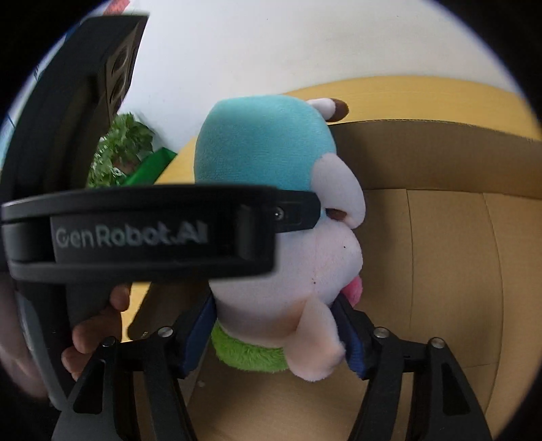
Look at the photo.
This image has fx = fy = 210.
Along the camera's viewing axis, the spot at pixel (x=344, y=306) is 9cm out.
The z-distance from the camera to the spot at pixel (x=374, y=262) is 17cm.
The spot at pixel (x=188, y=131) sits 83cm from the camera.
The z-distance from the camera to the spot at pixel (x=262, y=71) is 53cm.
